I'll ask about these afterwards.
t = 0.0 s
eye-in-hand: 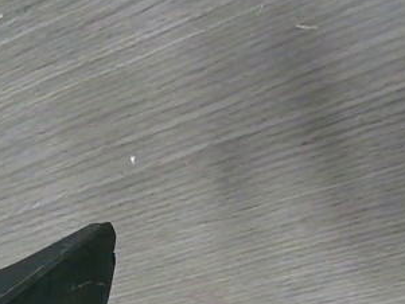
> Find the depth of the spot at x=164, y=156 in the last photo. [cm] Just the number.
23.5
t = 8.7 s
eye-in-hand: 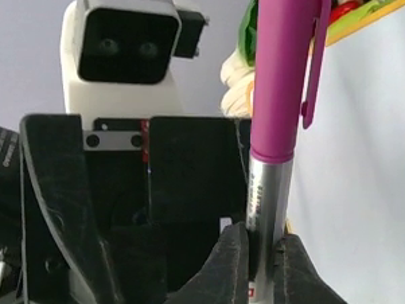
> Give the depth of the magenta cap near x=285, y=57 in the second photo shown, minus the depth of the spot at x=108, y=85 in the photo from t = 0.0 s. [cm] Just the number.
-13.1
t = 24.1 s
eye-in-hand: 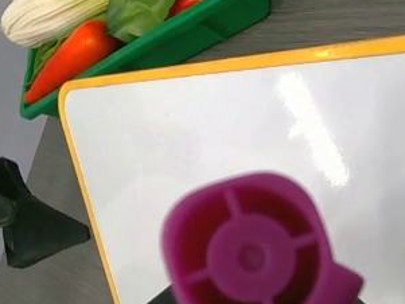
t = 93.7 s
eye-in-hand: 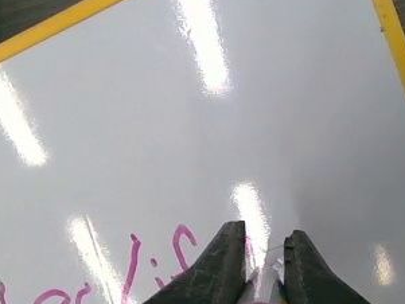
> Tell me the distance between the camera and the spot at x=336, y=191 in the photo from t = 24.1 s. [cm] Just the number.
21.0
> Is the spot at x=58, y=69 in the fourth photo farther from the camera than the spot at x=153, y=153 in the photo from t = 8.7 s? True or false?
False.
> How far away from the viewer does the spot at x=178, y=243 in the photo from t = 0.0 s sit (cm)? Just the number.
23.9
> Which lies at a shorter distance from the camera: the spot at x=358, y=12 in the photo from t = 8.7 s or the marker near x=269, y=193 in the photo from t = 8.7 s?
marker near x=269, y=193 in the photo from t = 8.7 s
